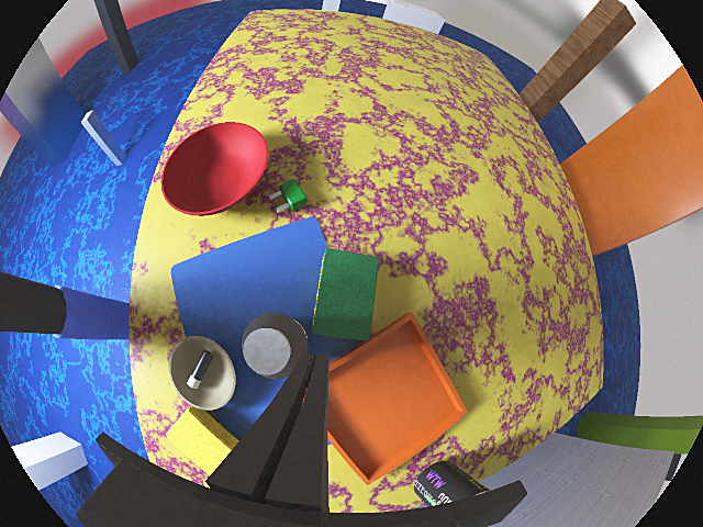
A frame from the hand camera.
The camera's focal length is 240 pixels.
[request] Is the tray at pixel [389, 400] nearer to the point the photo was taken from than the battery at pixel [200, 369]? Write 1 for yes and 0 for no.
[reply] 0
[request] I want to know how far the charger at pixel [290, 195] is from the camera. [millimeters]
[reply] It's 298 millimeters away.
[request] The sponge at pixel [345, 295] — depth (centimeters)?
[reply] The depth is 26.0 centimeters.
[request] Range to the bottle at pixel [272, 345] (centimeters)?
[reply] Looks like 13.8 centimeters.
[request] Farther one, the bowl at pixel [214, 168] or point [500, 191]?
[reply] Point [500, 191] is more distant.
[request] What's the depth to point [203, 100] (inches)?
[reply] The camera is 13.5 inches from point [203, 100].
